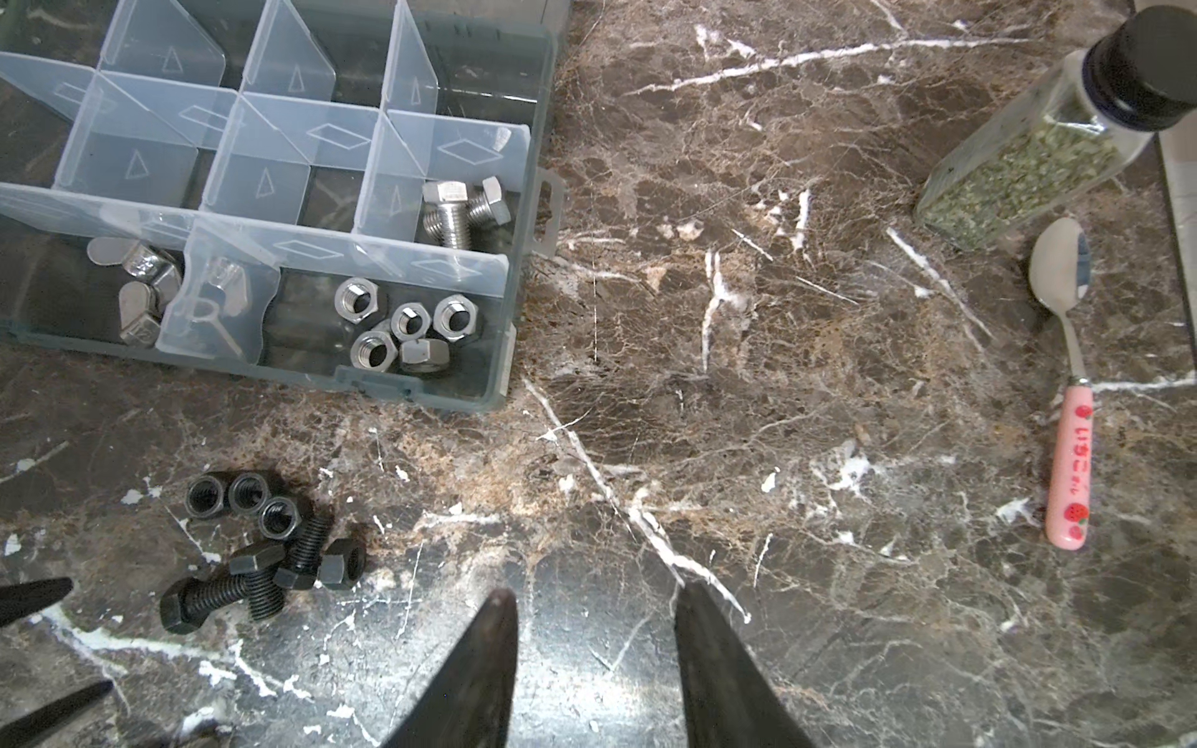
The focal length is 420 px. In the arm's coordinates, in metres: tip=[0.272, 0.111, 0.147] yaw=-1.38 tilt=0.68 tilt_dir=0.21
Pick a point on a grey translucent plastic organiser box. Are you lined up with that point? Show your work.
Grey translucent plastic organiser box: at (159, 123)
Going straight down, the gripper lands at: (598, 525)
Gap right in the image ≈ -0.248 m
Gap up in the image ≈ 0.209 m
Image right, in the arm's axes = (cos(yaw), sin(yaw)) = (cos(-1.38), sin(-1.38)) = (0.190, -0.982)
Image up, in the arm's axes = (-sin(yaw), cos(yaw)) = (0.982, 0.190)
Move = gap right × image right + gap up × image up = -0.248 × (0.190, -0.982) + 0.209 × (0.982, 0.190) = (0.158, 0.283) m
New position = tip + move = (0.272, 0.111) + (0.158, 0.283) = (0.430, 0.394) m
Length of the move = √(0.158² + 0.283²) = 0.324 m
Lined up (within 0.02 m)? 0.324 ≥ 0.02, so no
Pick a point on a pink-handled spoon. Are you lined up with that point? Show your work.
Pink-handled spoon: at (1062, 247)
Going straight down, the gripper lands at: (598, 525)
Gap right in the image ≈ 0.275 m
Gap up in the image ≈ 0.148 m
Image right, in the arm's axes = (cos(yaw), sin(yaw)) = (cos(-1.38), sin(-1.38)) = (0.190, -0.982)
Image up, in the arm's axes = (-sin(yaw), cos(yaw)) = (0.982, 0.190)
Move = gap right × image right + gap up × image up = 0.275 × (0.190, -0.982) + 0.148 × (0.982, 0.190) = (0.198, -0.242) m
New position = tip + move = (0.272, 0.111) + (0.198, -0.242) = (0.470, -0.131) m
Length of the move = √(0.198² + (-0.242)²) = 0.313 m
Lined up (within 0.02 m)? 0.313 ≥ 0.02, so no
